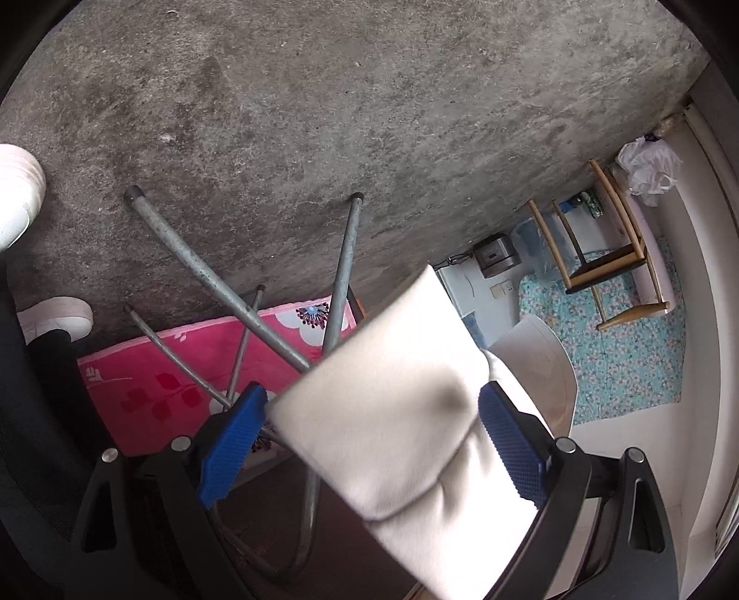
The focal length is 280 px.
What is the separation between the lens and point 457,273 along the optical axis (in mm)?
2008

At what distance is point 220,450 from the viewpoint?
79 millimetres

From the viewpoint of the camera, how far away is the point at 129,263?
31.9cm

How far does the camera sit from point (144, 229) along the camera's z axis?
11.15 inches

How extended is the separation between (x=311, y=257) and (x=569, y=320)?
5.472ft

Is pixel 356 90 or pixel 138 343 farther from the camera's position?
pixel 138 343

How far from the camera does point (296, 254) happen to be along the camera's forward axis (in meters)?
0.648

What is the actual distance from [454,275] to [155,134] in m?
2.028

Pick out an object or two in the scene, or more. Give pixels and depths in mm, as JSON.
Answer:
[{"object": "pink flowered blanket", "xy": [153, 369], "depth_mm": 523}]

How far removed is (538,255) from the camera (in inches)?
56.80

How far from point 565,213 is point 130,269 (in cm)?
195.7

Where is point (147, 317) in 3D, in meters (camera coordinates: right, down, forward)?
(-0.518, 0.017, 0.514)

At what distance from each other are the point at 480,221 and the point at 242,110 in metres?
1.083

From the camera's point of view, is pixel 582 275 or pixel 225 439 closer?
pixel 225 439

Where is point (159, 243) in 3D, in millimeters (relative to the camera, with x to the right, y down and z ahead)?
(-313, -100, 329)

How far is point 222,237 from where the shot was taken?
41.8cm

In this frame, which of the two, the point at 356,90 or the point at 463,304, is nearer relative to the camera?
the point at 356,90

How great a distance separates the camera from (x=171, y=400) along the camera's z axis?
0.540m
